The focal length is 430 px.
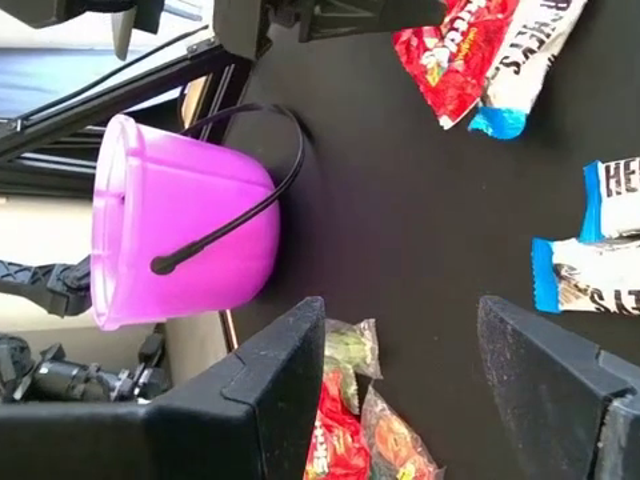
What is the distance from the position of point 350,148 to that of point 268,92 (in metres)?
0.161

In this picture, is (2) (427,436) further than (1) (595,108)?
Yes

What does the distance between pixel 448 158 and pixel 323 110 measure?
144 mm

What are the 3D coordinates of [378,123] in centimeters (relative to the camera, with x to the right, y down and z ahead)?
(4.0, -7.9, 29.1)

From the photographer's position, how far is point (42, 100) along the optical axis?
2754 millimetres

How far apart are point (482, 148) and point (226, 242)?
0.691 feet

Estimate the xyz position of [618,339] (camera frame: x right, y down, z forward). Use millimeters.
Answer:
(118, 39, 158)

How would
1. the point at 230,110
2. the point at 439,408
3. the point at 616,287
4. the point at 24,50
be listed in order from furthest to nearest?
the point at 24,50 → the point at 230,110 → the point at 439,408 → the point at 616,287

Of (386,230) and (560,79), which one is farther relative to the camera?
(386,230)

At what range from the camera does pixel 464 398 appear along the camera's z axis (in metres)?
0.219

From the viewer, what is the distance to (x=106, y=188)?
441 mm

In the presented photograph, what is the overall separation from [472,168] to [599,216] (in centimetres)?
7.3

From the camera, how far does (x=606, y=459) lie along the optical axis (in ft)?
0.180

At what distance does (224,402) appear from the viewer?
0.059 meters

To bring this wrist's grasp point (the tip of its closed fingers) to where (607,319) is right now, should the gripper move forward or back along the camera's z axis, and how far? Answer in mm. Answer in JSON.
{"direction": "forward", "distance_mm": 54}

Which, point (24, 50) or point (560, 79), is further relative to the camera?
point (24, 50)

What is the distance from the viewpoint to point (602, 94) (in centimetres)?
16.6

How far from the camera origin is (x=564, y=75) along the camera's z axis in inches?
7.11

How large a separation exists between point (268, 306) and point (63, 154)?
1.053 feet

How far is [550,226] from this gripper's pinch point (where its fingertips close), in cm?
11.4

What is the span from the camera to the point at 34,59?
2930mm

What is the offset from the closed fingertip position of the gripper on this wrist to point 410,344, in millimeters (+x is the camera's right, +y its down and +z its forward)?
(32, 44, 148)

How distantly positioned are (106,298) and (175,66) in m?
0.252

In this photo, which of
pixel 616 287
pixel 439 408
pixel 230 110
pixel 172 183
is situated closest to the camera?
pixel 616 287

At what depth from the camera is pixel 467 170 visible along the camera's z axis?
0.738 ft

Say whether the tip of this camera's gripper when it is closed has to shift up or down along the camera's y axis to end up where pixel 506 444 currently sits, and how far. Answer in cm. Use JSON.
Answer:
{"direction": "down", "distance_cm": 8.0}

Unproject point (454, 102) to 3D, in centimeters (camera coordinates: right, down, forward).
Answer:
(6.9, -7.1, 21.4)
